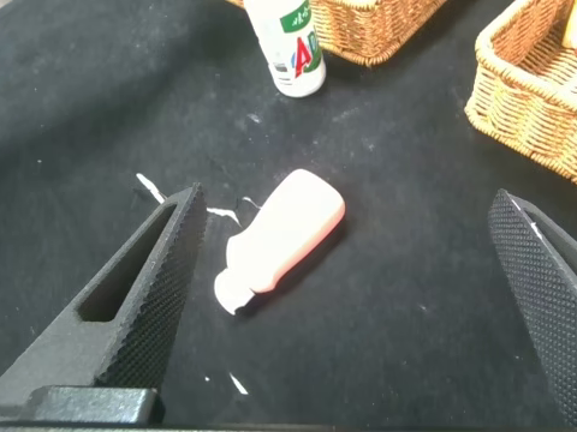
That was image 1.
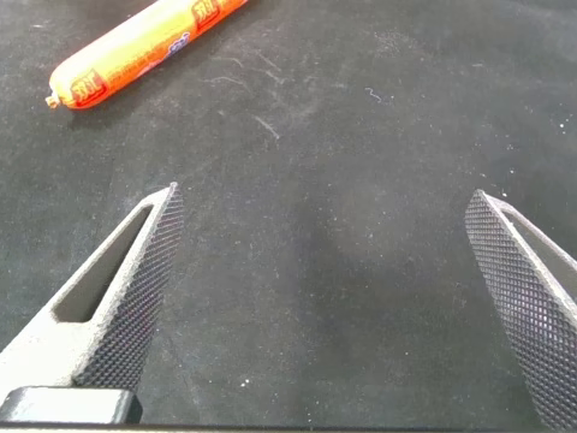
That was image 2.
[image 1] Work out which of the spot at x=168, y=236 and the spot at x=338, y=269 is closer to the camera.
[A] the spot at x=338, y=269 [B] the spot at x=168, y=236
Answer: B
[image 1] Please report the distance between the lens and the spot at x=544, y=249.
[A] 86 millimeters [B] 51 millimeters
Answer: A
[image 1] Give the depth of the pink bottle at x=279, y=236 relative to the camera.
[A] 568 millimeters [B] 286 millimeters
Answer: B
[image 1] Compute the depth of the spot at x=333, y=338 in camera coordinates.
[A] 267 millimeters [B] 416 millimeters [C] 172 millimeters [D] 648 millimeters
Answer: A
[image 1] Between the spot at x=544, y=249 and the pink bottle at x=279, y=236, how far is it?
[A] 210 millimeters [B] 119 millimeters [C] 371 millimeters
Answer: A
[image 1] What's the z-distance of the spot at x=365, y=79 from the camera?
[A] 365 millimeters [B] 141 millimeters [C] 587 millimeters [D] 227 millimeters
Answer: A
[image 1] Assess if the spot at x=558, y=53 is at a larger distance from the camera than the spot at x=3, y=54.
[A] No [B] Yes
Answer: A
